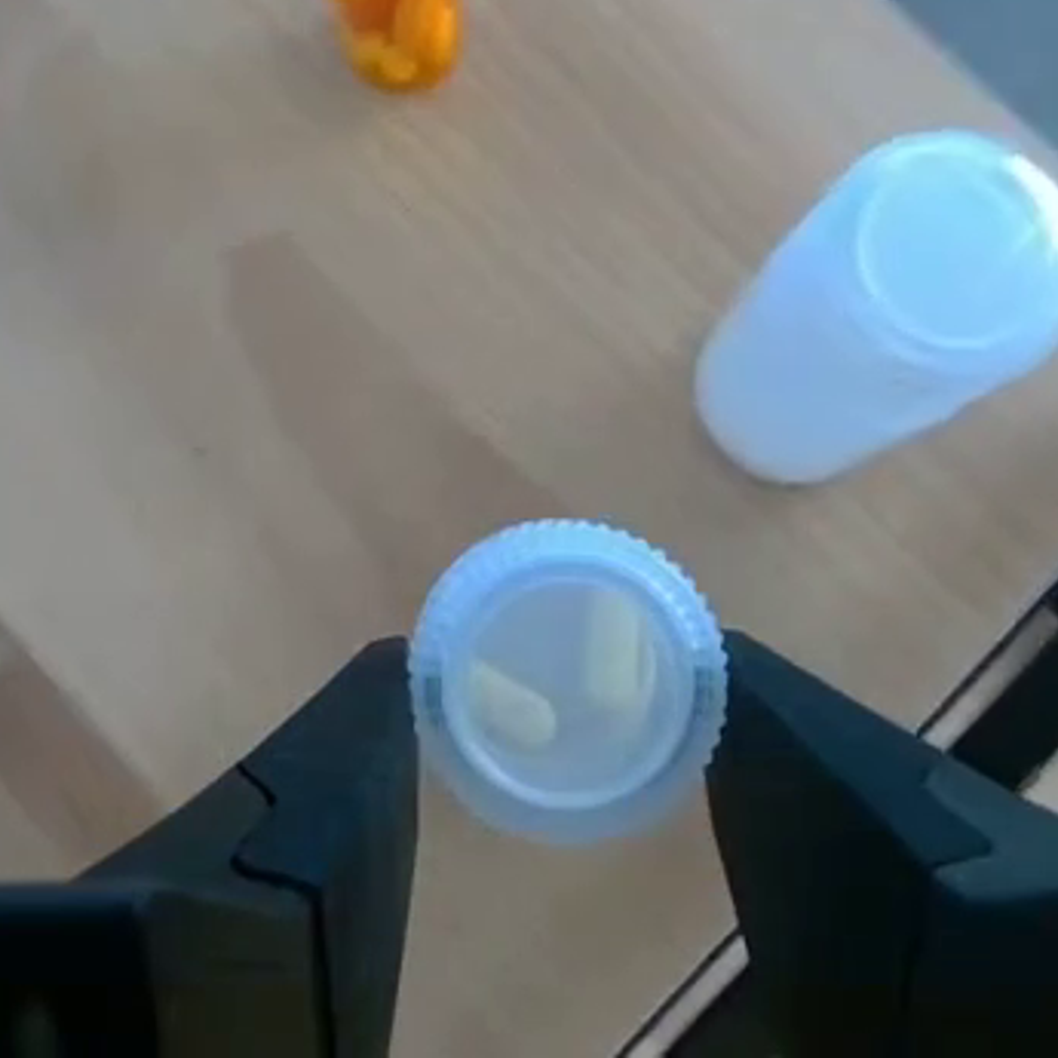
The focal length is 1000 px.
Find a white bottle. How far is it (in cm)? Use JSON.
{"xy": [912, 302], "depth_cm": 11.6}
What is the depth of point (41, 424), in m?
0.171
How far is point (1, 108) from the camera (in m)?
0.181
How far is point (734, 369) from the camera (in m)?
0.155
